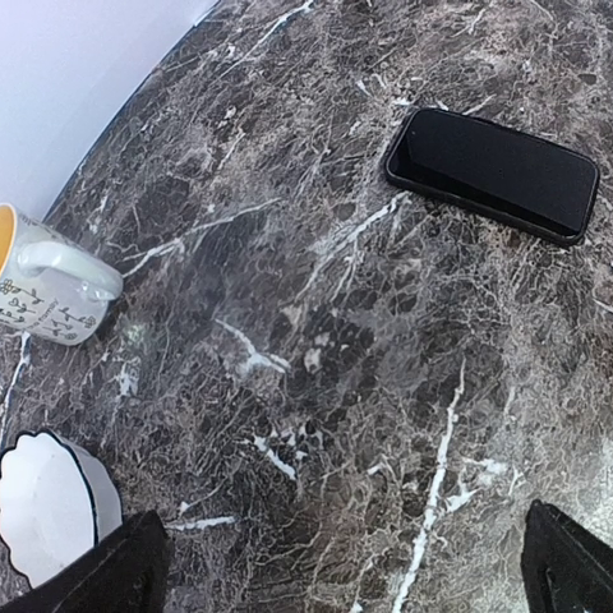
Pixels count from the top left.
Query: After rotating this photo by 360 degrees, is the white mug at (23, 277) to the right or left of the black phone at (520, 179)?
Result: left
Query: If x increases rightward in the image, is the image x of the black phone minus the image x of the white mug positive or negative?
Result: positive
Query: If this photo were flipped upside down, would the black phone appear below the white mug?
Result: yes
